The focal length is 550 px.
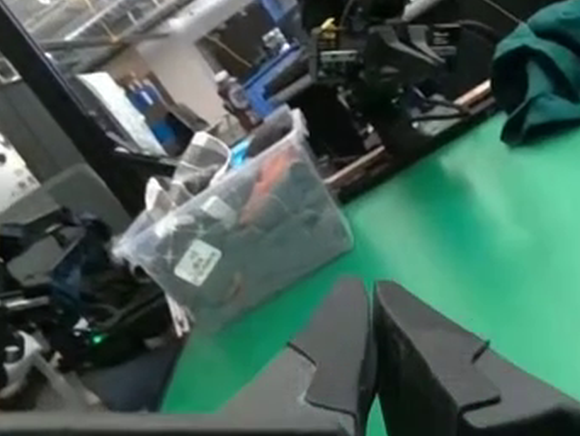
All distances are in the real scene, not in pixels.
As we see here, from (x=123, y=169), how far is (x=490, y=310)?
64.0 centimetres

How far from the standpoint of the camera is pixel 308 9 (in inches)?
24.86

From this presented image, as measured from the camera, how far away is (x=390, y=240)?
1.878ft

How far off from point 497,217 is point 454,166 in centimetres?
16.7

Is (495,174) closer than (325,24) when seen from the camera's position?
Yes

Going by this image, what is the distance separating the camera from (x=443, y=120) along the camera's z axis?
75.3 cm

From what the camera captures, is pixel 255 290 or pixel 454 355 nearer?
pixel 454 355

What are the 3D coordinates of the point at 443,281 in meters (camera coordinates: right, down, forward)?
(0.126, 0.052, 0.448)

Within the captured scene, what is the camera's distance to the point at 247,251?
638 mm

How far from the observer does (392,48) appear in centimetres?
57.1

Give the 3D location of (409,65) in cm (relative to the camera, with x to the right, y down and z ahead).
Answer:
(12.6, -16.0, 57.1)

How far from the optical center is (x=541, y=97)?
0.572m

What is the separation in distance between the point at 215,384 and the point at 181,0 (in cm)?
414.7

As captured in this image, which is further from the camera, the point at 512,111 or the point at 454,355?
the point at 512,111

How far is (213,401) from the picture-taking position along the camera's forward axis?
1.700 feet

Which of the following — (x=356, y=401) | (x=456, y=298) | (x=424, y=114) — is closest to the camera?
(x=356, y=401)

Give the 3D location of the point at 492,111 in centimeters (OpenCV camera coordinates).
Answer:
(27.1, -14.2, 72.0)

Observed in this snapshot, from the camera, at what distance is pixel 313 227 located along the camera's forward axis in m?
0.630

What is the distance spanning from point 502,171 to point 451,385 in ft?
1.771

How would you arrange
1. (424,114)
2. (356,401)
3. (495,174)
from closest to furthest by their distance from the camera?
(356,401) < (495,174) < (424,114)

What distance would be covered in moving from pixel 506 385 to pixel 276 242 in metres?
0.573

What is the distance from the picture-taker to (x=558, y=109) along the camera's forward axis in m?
0.556

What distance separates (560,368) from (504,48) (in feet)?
1.383
